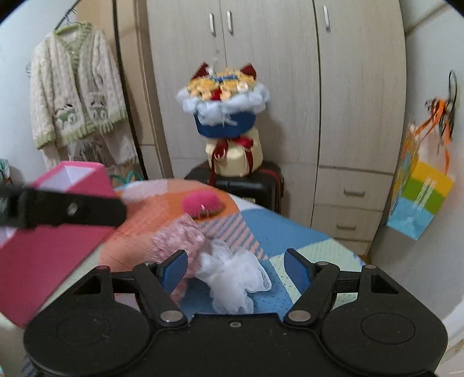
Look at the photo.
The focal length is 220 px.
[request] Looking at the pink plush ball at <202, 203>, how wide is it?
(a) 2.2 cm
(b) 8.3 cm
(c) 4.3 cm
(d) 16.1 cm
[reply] (c) 4.3 cm
